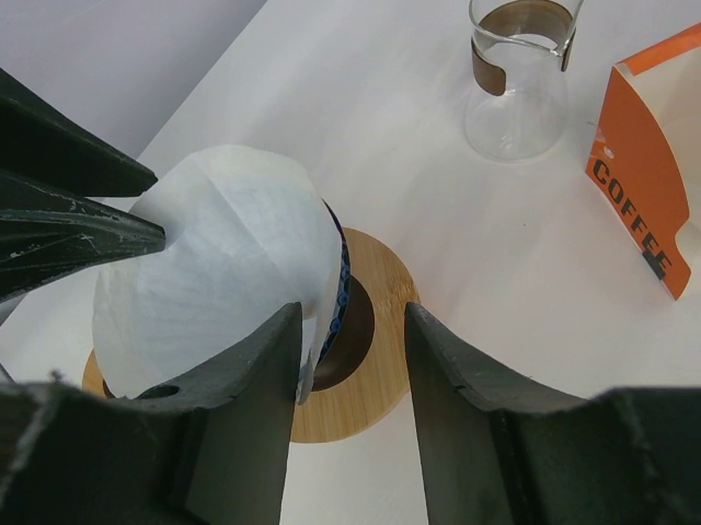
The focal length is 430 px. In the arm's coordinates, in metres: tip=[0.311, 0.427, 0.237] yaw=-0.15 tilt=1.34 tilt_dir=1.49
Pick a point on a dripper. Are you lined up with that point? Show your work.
Dripper: pixel (342, 287)
Going straight down, the gripper lands at: (351, 313)
Offset right in the image ≈ -0.002 m
Offset up in the image ≈ 0.008 m
Image right, in the arm's axes = (cos(yaw), sin(yaw)) = (cos(-0.15), sin(-0.15)) = (0.989, -0.149)
Image up, in the arm's axes = (-sin(yaw), cos(yaw)) = (0.149, 0.989)
Move = offset right * image right + offset up * image up = -0.002 * (0.989, -0.149) + 0.008 * (0.149, 0.989) = (-0.001, 0.008) m
Goal = tip + move = (0.311, 0.427) + (-0.001, 0.008) = (0.310, 0.435) m
Length of the move = sqrt((-0.001)^2 + 0.008^2) = 0.008 m
Lined up (within 0.02 m)? 0.008 < 0.02, so yes
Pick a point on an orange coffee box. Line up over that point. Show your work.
Orange coffee box: pixel (646, 164)
Going straight down, the gripper lands at: (351, 313)
Offset right in the image ≈ 0.156 m
Offset up in the image ≈ 0.124 m
Image right, in the arm's axes = (cos(yaw), sin(yaw)) = (cos(-0.15), sin(-0.15)) = (0.989, -0.149)
Image up, in the arm's axes = (-sin(yaw), cos(yaw)) = (0.149, 0.989)
Move = offset right * image right + offset up * image up = 0.156 * (0.989, -0.149) + 0.124 * (0.149, 0.989) = (0.173, 0.099) m
Goal = tip + move = (0.311, 0.427) + (0.173, 0.099) = (0.484, 0.526) m
Length of the move = sqrt(0.173^2 + 0.099^2) = 0.199 m
Lined up to begin with (within 0.02 m)? 0.199 >= 0.02, so no
